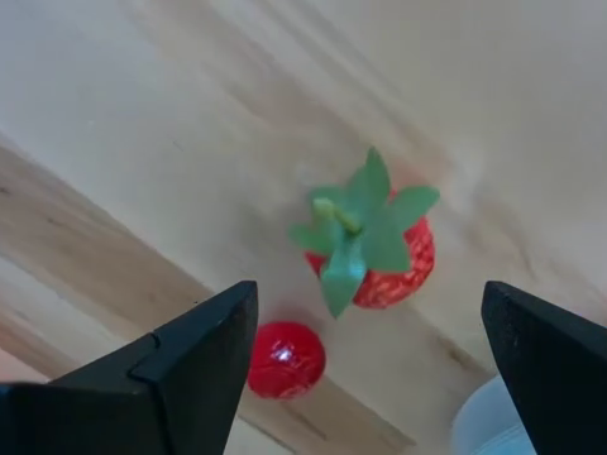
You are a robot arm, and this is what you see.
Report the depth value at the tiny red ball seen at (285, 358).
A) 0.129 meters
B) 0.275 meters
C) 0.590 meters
A)
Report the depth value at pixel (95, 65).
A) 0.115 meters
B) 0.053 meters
A)
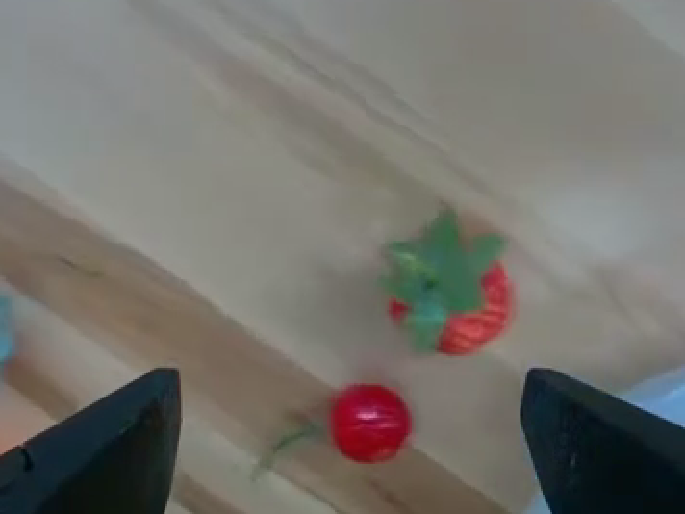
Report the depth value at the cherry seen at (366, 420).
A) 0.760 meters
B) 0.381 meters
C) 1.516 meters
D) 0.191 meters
D)
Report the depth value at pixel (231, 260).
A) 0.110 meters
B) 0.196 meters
B)
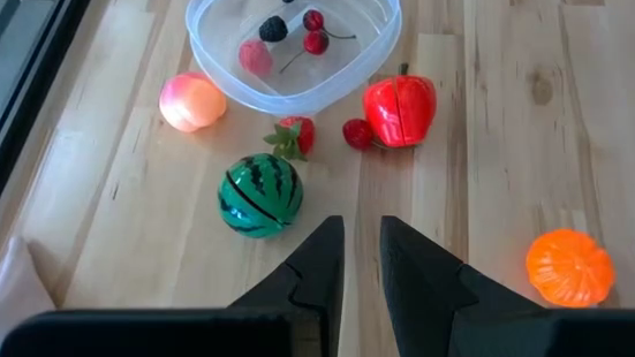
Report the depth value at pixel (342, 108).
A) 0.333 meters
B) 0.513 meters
A)
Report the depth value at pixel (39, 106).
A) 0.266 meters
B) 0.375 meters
B)
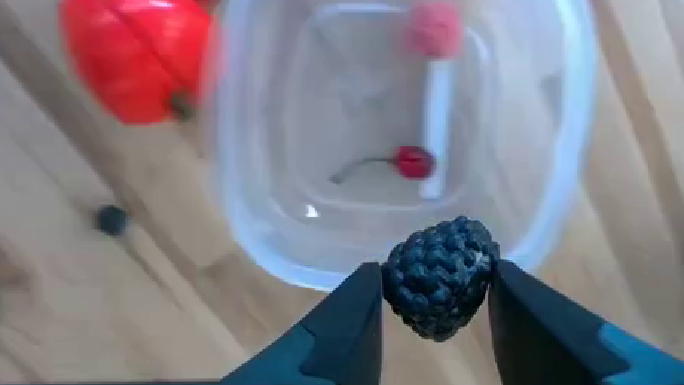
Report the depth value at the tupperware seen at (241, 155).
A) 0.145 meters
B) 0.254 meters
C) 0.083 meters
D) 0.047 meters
B)
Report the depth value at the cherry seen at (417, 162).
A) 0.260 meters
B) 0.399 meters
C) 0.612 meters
A)
